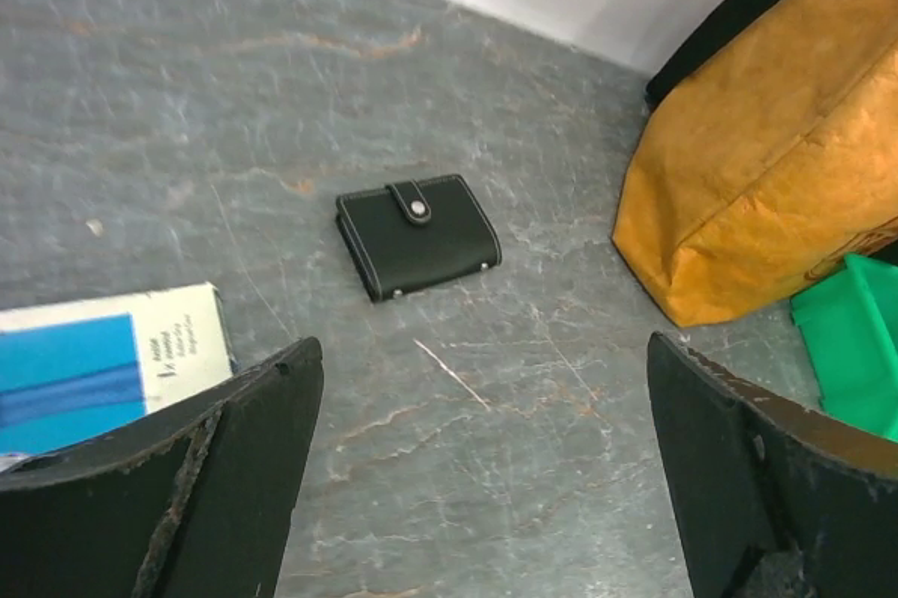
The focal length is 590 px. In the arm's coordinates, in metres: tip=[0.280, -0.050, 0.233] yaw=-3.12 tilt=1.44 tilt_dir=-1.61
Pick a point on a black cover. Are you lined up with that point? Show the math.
Black cover: at (416, 234)
Spot straight below the gripper: (315, 510)
Error right in the image ≈ 0.038 m
Error up in the image ≈ 0.182 m
Image right, in the arm's axes = (cos(yaw), sin(yaw)) = (cos(-3.12), sin(-3.12)) = (-1.000, -0.022)
Image up, in the arm's axes = (-sin(yaw), cos(yaw)) = (0.022, -1.000)
Move = error right × image right + error up × image up = 0.038 × (-1.000, -0.022) + 0.182 × (0.022, -1.000) = (-0.034, -0.183) m
Goal = tip + move = (0.280, -0.050) + (-0.034, -0.183) = (0.246, -0.233) m
Length of the move = √((-0.034)² + (-0.183)²) = 0.186 m
Lined up (within 0.02 m)? 0.186 ≥ 0.02, so no
